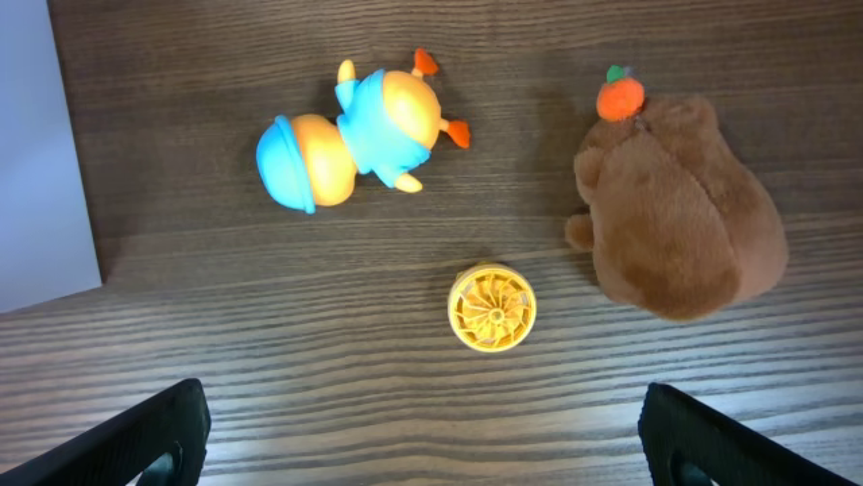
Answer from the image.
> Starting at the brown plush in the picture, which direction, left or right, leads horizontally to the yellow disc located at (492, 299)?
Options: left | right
left
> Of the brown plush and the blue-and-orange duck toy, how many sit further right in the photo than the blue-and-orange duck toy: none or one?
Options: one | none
one
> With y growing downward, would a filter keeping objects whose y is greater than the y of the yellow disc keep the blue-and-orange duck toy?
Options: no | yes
no
